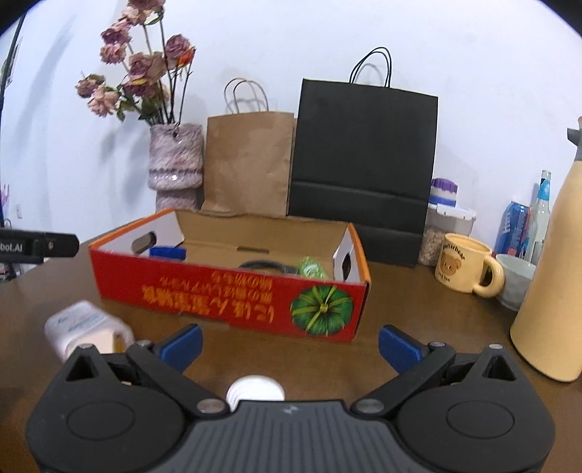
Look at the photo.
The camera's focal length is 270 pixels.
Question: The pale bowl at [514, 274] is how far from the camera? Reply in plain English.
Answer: The range from the camera to the pale bowl at [514, 274] is 31.9 centimetres.

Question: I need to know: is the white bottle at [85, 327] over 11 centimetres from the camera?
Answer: Yes.

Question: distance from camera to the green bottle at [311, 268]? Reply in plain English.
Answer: The green bottle at [311, 268] is at a depth of 36.0 centimetres.

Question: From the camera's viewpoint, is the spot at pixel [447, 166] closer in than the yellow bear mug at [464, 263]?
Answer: No.

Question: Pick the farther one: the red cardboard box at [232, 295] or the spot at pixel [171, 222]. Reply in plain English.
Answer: Measured from the camera, the farther of the red cardboard box at [232, 295] and the spot at pixel [171, 222] is the spot at pixel [171, 222].

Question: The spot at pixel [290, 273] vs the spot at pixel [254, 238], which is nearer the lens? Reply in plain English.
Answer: Of the two, the spot at pixel [290, 273] and the spot at pixel [254, 238], the one nearest the camera is the spot at pixel [290, 273].

